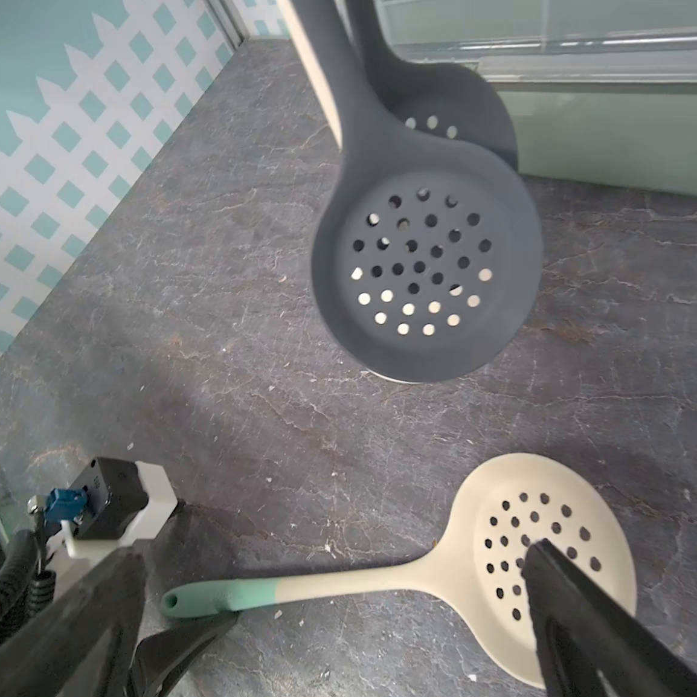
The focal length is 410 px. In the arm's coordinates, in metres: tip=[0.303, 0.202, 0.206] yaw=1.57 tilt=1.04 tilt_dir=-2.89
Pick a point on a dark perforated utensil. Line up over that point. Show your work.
Dark perforated utensil: at (426, 252)
Going straight down, the gripper lands at: (454, 598)
Error right in the image ≈ 0.026 m, after correcting for the viewing angle (in raw pixels, the point is left of the landing spot)
Error up in the image ≈ 0.129 m
Image right, in the arm's axes = (cos(yaw), sin(yaw)) = (cos(1.57), sin(1.57)) = (0.001, 1.000)
Image up, in the arm's axes = (-sin(yaw), cos(yaw)) = (-1.000, 0.001)
Move = error right × image right + error up × image up = 0.026 × (0.001, 1.000) + 0.129 × (-1.000, 0.001) = (-0.129, 0.026) m
Goal = tip + move = (0.303, 0.202) + (-0.129, 0.026) = (0.174, 0.228) m
Length of the move = √((-0.129)² + 0.026²) = 0.132 m
Lined up before moving (within 0.02 m)? 0.132 ≥ 0.02, so no
